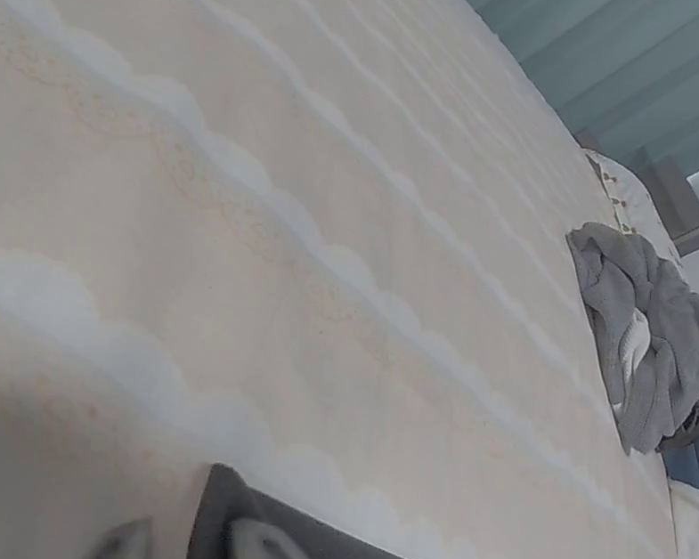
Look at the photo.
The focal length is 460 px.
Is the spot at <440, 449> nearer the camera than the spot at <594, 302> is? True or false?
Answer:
True
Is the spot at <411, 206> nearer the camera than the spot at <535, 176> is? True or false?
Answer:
True
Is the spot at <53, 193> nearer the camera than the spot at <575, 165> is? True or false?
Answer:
True
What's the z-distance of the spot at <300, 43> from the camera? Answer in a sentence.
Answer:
Looking through the camera, the spot at <300, 43> is about 21.8 centimetres away.
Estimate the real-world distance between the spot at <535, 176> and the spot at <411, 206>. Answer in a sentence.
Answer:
The spot at <535, 176> and the spot at <411, 206> sit about 34.5 centimetres from each other.
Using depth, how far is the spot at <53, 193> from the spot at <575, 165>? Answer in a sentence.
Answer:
In the real scene, the spot at <53, 193> and the spot at <575, 165> are separated by 101.8 centimetres, point to point.
